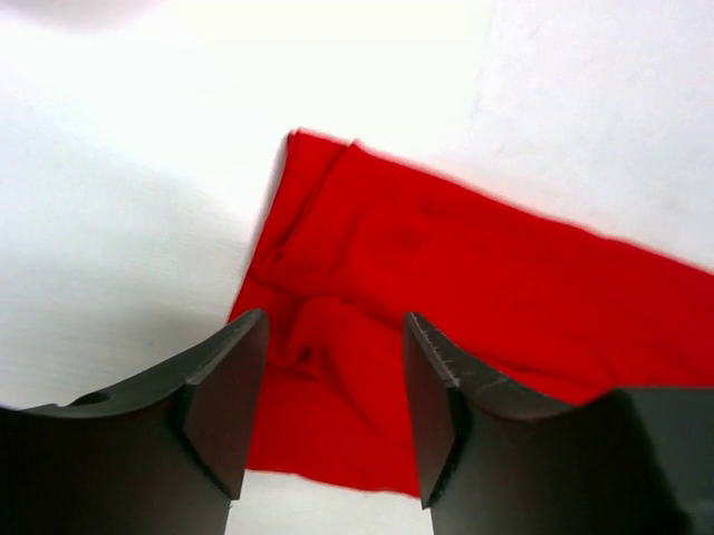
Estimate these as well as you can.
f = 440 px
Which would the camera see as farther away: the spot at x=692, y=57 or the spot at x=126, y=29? The spot at x=692, y=57
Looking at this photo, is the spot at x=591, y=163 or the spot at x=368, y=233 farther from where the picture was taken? The spot at x=591, y=163
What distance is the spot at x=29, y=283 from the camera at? 7.6 inches
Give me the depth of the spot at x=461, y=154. 10.2 inches
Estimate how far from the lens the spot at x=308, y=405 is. 9.6 inches
